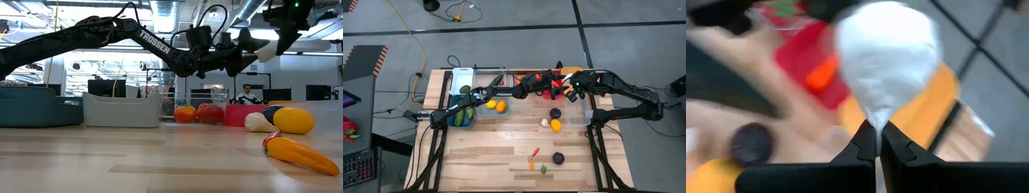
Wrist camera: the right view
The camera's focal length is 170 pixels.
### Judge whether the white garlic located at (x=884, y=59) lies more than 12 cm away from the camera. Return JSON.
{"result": false}

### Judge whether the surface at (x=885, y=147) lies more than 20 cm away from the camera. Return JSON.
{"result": false}

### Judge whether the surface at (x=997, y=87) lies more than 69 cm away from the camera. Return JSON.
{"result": true}

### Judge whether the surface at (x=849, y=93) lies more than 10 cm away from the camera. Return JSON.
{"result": true}

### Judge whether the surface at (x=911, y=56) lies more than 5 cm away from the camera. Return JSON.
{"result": true}

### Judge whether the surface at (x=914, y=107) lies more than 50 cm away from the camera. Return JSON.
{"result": false}

